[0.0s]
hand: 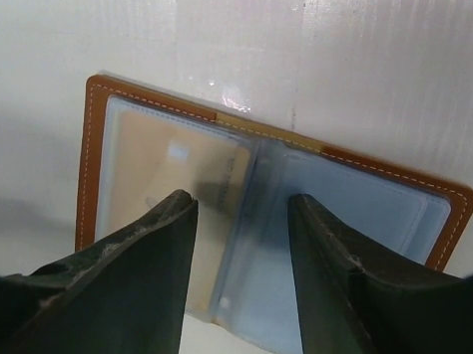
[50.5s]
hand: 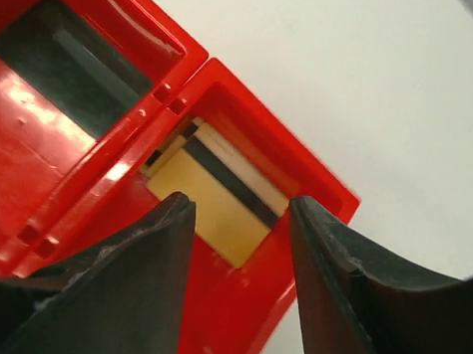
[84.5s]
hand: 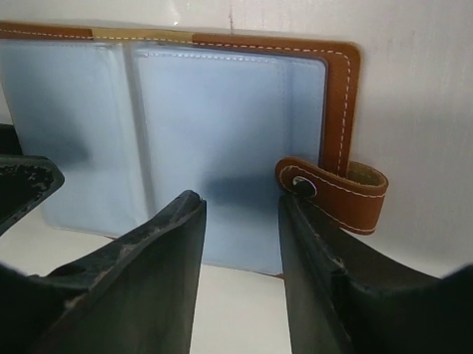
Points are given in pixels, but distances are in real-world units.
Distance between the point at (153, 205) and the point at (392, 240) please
10.4cm
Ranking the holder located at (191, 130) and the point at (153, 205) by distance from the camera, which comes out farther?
the point at (153, 205)
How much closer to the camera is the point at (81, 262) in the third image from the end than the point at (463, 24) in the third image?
2.7cm
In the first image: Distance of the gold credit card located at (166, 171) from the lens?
16.5cm
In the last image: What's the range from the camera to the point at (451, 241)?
13.9cm
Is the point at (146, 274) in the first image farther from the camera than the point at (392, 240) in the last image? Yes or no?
no
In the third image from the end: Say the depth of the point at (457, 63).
12.9cm
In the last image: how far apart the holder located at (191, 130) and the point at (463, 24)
9.8cm
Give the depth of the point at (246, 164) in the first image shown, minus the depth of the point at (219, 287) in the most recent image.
-4.1cm
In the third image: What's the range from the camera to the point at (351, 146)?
13.6cm
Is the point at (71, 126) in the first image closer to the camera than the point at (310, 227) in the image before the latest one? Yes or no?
no
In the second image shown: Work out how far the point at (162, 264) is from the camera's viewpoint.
9.4cm
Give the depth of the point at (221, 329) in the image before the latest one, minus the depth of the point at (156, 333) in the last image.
16.4cm
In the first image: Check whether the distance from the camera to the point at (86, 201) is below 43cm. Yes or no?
yes
